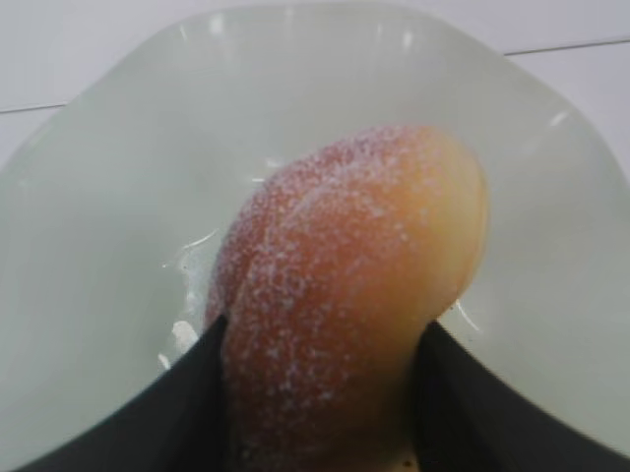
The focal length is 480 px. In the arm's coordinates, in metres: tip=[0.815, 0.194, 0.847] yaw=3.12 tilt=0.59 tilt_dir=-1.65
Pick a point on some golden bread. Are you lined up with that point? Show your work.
Golden bread: pixel (345, 295)
Going straight down, the gripper lands at: (325, 347)
Gap right in the image ≈ 0.001 m
Gap up in the image ≈ 0.010 m
Image right, in the arm's axes = (cos(yaw), sin(yaw)) = (cos(3.12), sin(3.12)) = (-1.000, 0.022)
Image up, in the arm's axes = (-sin(yaw), cos(yaw)) = (-0.022, -1.000)
Move = gap right · image right + gap up · image up = 0.001 · (-1.000, 0.022) + 0.010 · (-0.022, -1.000) = (-0.001, -0.010) m
New position = tip + move = (0.815, 0.194) + (-0.001, -0.010) = (0.814, 0.184) m
Length of the move = √((-0.001)² + (-0.010)²) = 0.010 m
Lined up (within 0.02 m)? 0.010 < 0.02, so yes
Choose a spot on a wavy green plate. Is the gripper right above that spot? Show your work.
Wavy green plate: pixel (98, 197)
Going straight down, the gripper lands at: (325, 347)
Gap right in the image ≈ -0.076 m
Gap up in the image ≈ 0.048 m
Image right, in the arm's axes = (cos(yaw), sin(yaw)) = (cos(3.12), sin(3.12)) = (-1.000, 0.022)
Image up, in the arm's axes = (-sin(yaw), cos(yaw)) = (-0.022, -1.000)
Move = gap right · image right + gap up · image up = -0.076 · (-1.000, 0.022) + 0.048 · (-0.022, -1.000) = (0.075, -0.050) m
New position = tip + move = (0.815, 0.194) + (0.075, -0.050) = (0.890, 0.144) m
Length of the move = √(0.075² + (-0.050)²) = 0.090 m
Lined up (within 0.02 m)? 0.090 ≥ 0.02, so no
